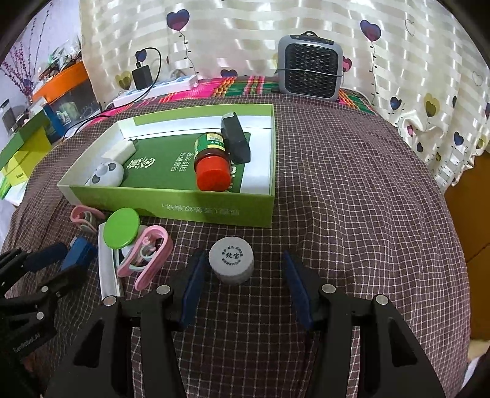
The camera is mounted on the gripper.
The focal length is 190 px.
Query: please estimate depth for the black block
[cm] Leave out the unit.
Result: 16.3
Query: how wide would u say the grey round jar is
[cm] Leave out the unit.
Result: 2.5
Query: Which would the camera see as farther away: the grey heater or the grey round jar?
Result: grey heater
